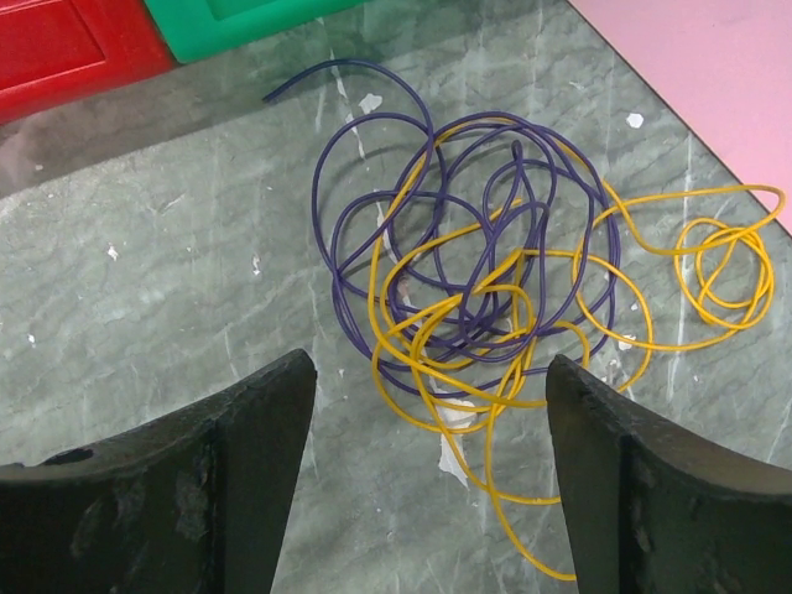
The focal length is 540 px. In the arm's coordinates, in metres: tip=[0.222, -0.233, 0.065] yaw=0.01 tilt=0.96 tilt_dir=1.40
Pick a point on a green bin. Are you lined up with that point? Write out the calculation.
Green bin: at (206, 25)
Where the gripper would land if lowered vertically: (405, 355)
Offset right in the image ≈ -0.065 m
Offset up in the image ≈ 0.098 m
Image right, in the arm's axes = (cos(yaw), sin(yaw)) = (cos(0.01), sin(0.01)) = (1.000, 0.010)
Image up, in the arm's axes = (-sin(yaw), cos(yaw)) = (-0.010, 1.000)
Move = offset right × image right + offset up × image up = -0.065 × (1.000, 0.010) + 0.098 × (-0.010, 1.000) = (-0.066, 0.097) m
Goal = tip + move = (0.222, -0.233) + (-0.066, 0.097) = (0.156, -0.136) m
Length of the move = √((-0.066)² + 0.097²) = 0.117 m
Lined up (within 0.02 m)? 0.117 ≥ 0.02, so no
